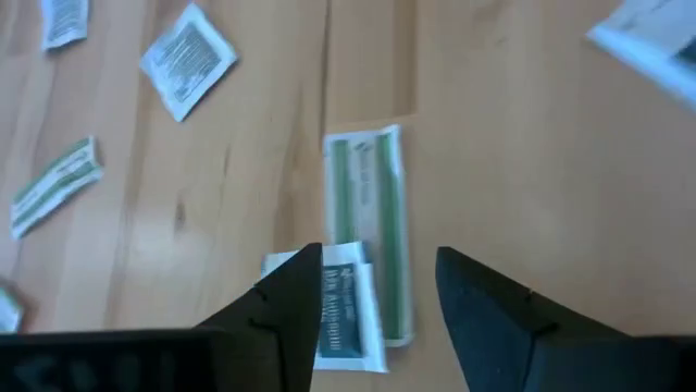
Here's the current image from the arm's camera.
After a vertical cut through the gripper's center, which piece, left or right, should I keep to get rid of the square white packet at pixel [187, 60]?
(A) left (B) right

B

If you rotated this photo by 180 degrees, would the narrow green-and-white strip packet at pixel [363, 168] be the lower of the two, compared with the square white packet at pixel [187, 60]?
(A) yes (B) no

B

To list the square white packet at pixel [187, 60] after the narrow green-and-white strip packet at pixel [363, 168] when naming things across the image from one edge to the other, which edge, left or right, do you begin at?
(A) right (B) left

A

